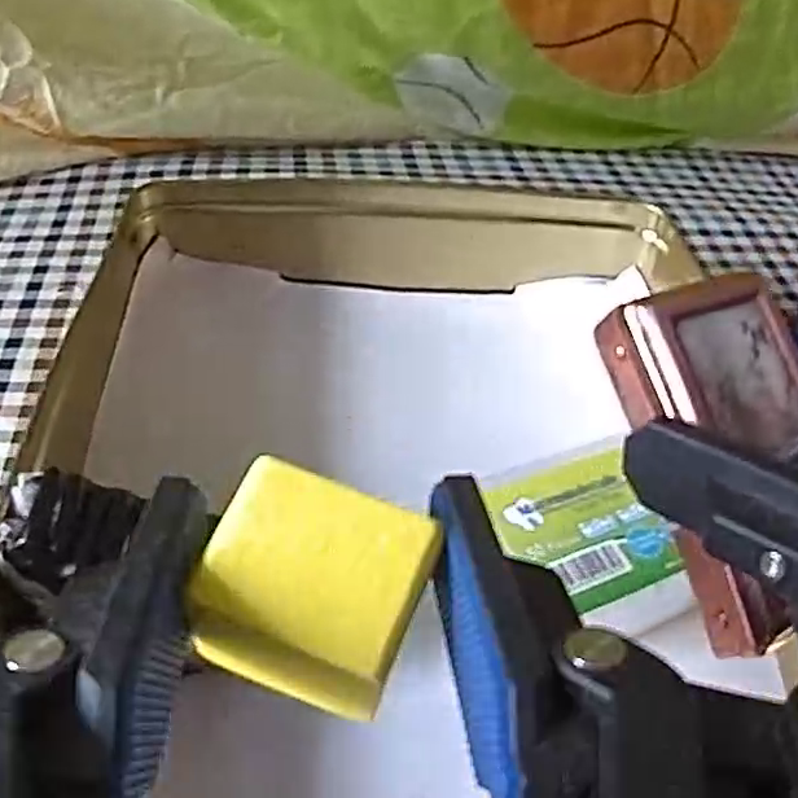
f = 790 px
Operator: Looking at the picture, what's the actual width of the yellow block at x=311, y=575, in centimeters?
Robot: Maybe 2.8 cm.
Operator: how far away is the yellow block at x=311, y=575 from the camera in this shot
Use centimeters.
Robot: I'd say 10.0 cm.
